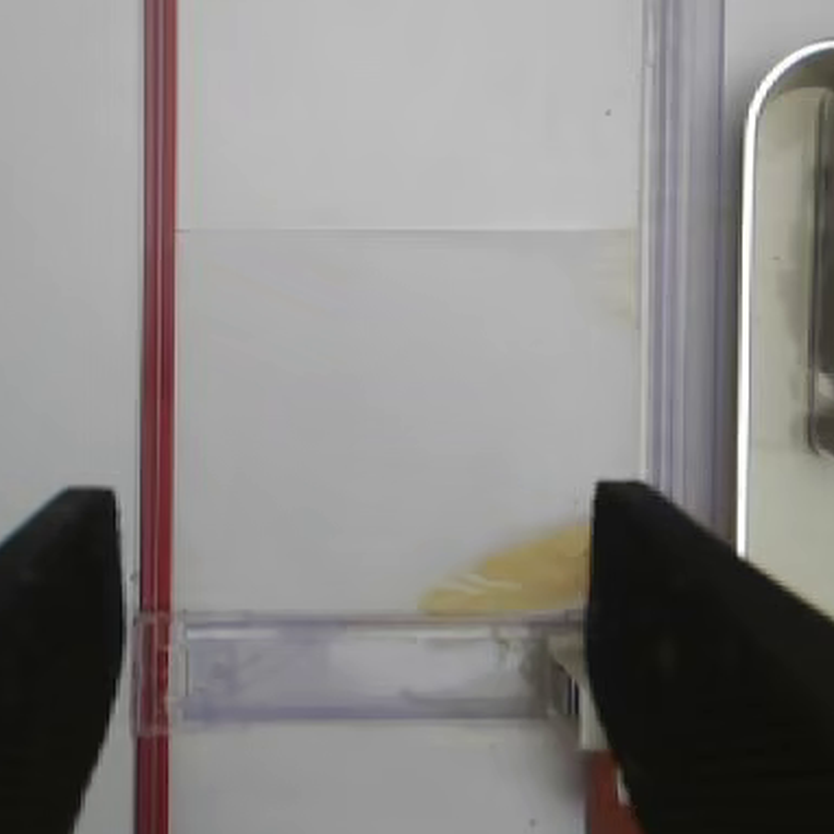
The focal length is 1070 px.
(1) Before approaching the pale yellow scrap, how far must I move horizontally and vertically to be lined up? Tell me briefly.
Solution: Correction is 5.8 centimetres right and 13.8 centimetres down.
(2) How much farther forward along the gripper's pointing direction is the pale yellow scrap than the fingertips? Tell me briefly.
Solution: Around 19.5 centimetres to go.
